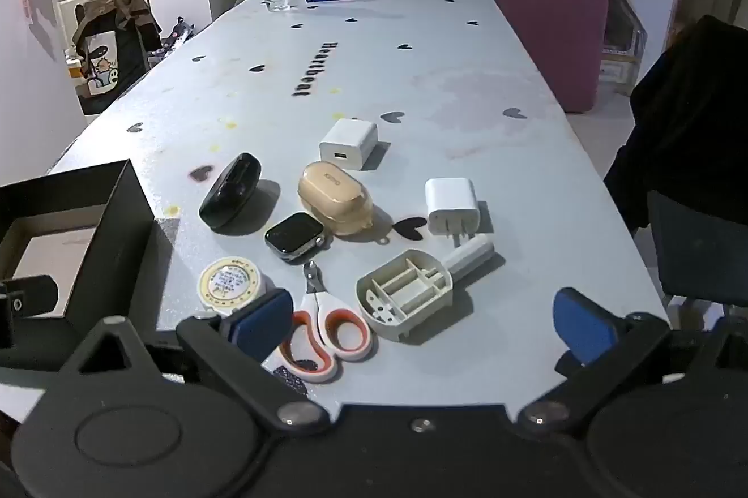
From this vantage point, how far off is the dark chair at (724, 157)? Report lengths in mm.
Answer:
About 828 millimetres
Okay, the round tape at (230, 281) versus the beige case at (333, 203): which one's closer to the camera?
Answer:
The round tape
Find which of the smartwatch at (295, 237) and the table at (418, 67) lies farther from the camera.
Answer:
The table
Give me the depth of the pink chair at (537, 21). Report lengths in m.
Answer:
About 1.761 metres
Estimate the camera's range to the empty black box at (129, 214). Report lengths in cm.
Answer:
About 28.9 centimetres
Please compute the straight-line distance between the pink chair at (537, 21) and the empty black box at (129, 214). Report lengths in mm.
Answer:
About 1824 millimetres
